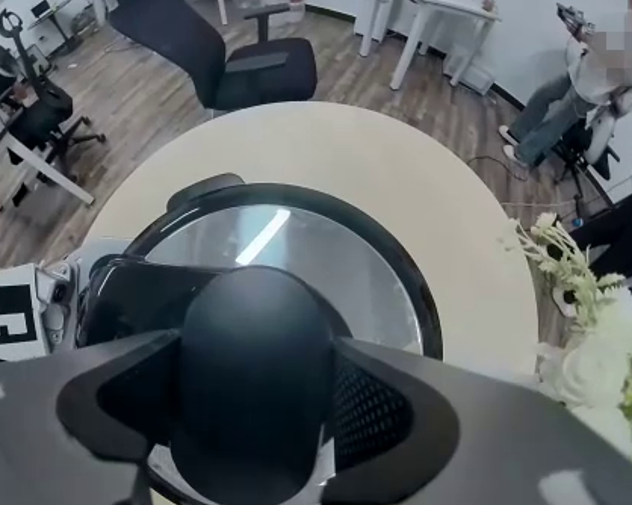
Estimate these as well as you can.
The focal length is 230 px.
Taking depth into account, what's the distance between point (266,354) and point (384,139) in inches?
20.9 inches

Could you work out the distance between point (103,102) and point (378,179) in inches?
94.6 inches

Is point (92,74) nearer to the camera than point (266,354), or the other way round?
point (266,354)

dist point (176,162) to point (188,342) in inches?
17.4 inches

